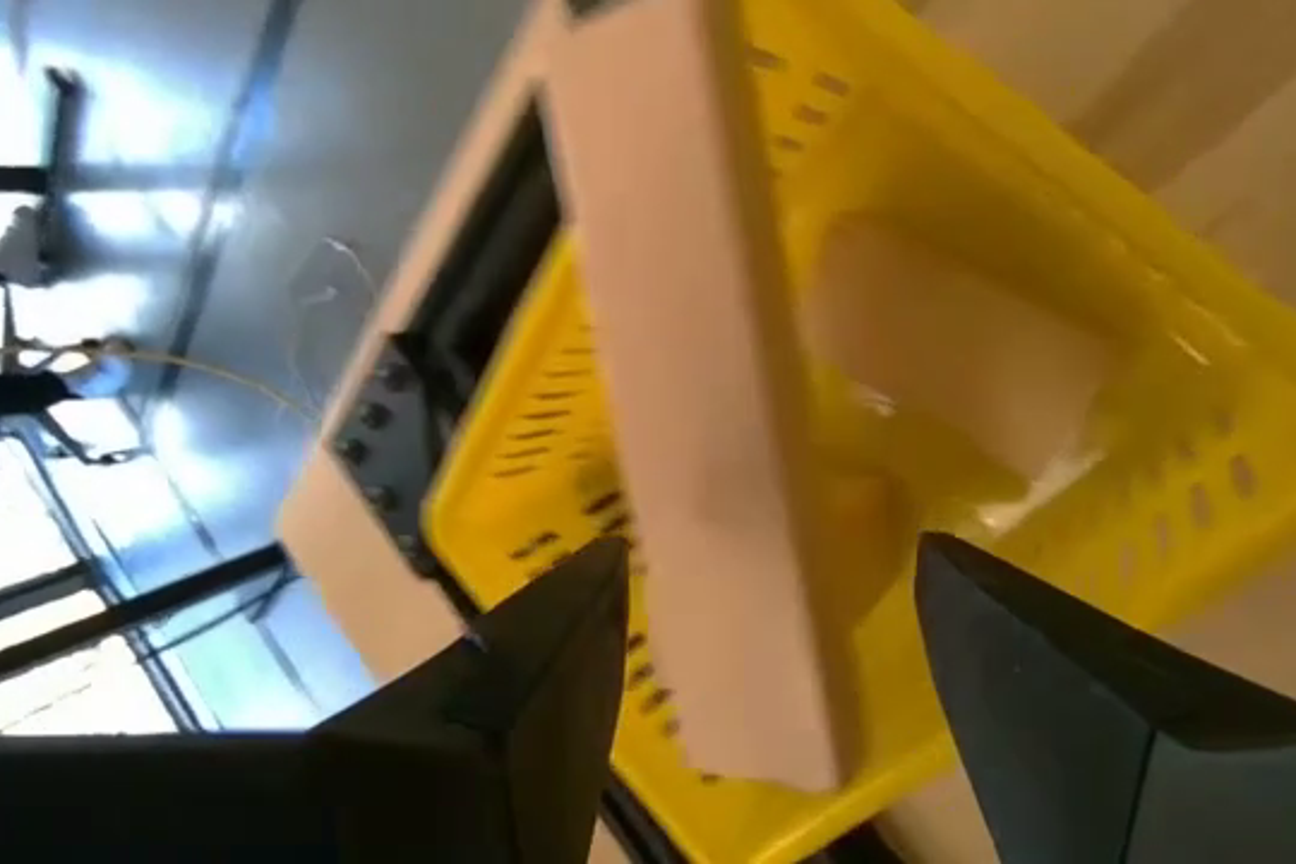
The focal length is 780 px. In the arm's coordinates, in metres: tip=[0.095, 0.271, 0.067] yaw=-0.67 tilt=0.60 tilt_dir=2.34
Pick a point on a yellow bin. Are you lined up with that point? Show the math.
Yellow bin: pixel (1246, 430)
Going straight down, the gripper lands at: (954, 447)
Offset right in the picture ≈ 0.051 m
Offset up in the picture ≈ 0.016 m
Picture right, in the arm's axes = (cos(yaw), sin(yaw)) = (cos(-0.67), sin(-0.67)) = (0.784, -0.621)
Picture up, in the arm's axes = (-sin(yaw), cos(yaw)) = (0.621, 0.784)
Move = offset right * picture right + offset up * picture up = 0.051 * (0.784, -0.621) + 0.016 * (0.621, 0.784) = (0.050, -0.019) m
Goal = tip + move = (0.095, 0.271) + (0.050, -0.019) = (0.145, 0.252) m
Length of the move = sqrt(0.050^2 + (-0.019)^2) = 0.053 m
Lined up (within 0.02 m)? 0.053 >= 0.02, so no
